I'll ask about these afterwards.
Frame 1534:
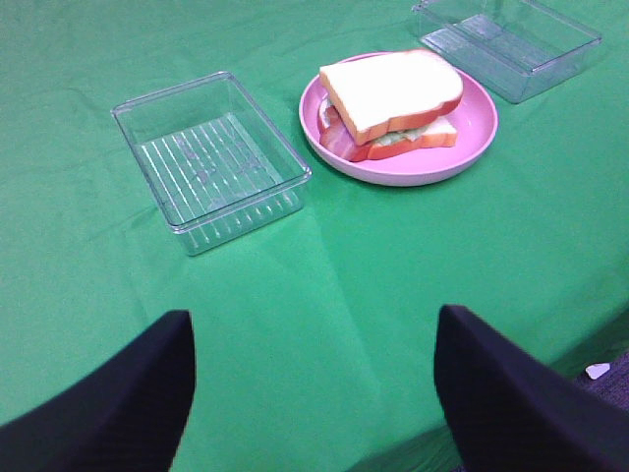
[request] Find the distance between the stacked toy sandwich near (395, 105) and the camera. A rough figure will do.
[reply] 19 inches
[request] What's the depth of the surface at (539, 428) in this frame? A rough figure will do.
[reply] 3 inches
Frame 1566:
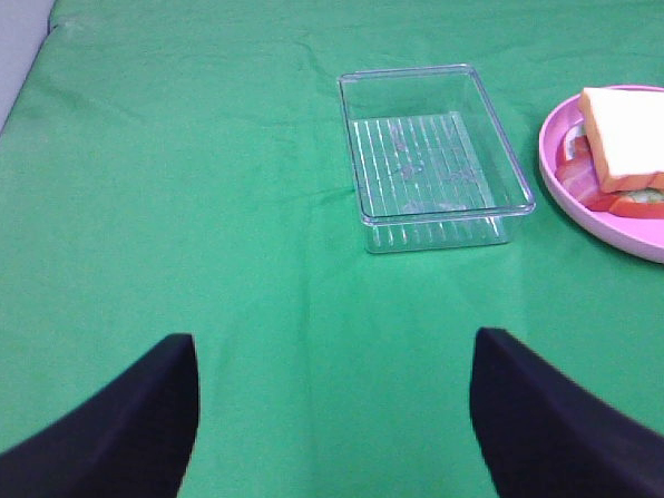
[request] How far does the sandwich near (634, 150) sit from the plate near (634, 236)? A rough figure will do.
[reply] 3 inches
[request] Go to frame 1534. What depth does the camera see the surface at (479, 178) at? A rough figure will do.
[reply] 20 inches
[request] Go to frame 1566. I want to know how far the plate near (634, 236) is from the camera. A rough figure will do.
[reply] 17 inches
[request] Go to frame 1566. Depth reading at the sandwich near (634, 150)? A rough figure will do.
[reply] 17 inches
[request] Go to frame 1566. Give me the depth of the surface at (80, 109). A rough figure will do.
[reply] 22 inches
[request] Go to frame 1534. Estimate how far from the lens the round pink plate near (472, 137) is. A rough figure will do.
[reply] 21 inches
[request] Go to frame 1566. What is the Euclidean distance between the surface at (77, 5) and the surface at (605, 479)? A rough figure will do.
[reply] 31 inches
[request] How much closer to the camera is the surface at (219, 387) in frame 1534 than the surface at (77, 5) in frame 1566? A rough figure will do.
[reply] 13 inches
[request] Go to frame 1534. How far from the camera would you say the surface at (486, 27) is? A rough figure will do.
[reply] 27 inches
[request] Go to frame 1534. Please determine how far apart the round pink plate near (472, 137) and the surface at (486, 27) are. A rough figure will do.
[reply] 10 inches
